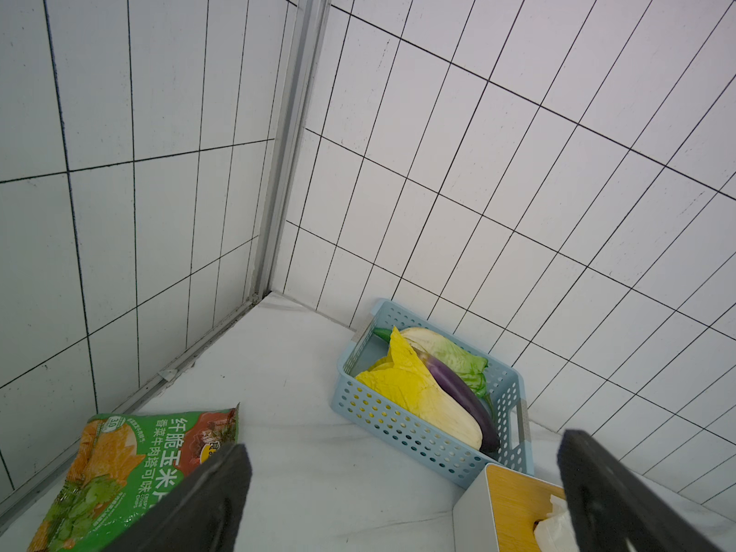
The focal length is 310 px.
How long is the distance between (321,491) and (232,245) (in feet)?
1.177

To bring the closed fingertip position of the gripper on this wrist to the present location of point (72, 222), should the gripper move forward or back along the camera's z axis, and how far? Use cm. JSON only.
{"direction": "forward", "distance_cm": 17.9}

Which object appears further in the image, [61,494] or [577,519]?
[61,494]

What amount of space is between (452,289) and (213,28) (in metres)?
0.460

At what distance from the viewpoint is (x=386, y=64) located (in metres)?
0.444

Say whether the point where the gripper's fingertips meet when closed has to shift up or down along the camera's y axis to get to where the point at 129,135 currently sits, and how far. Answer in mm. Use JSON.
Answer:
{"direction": "up", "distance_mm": 166}

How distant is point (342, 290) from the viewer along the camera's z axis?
0.609 metres

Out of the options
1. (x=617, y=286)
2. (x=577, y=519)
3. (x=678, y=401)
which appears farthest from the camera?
(x=678, y=401)

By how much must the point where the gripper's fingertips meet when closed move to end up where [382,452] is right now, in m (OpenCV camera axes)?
(0.016, 0.184, 0.344)

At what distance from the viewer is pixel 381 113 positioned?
0.470 meters

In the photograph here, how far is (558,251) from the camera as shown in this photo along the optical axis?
1.581ft

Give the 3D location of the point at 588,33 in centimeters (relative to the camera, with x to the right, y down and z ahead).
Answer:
(27.8, -28.6, 37.5)

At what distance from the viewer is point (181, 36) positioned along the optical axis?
292 mm

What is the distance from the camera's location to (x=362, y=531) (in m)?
0.356

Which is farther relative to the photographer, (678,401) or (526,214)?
(678,401)

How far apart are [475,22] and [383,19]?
4.84 inches

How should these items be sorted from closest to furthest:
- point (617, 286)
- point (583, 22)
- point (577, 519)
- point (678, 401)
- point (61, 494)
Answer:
point (577, 519)
point (61, 494)
point (583, 22)
point (617, 286)
point (678, 401)

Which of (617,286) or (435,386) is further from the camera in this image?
(617,286)

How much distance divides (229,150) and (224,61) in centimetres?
9.6

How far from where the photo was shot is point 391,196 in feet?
1.690

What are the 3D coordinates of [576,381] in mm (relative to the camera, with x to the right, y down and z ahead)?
(391, 185, 558)

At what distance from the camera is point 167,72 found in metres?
0.294

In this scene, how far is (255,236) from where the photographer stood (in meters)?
0.569

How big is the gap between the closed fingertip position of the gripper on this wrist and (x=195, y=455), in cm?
32.6

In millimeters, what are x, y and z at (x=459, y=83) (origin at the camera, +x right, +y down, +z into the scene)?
(131, -253, 430)

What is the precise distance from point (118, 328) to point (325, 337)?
300 mm

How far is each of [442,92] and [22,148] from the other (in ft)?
1.427
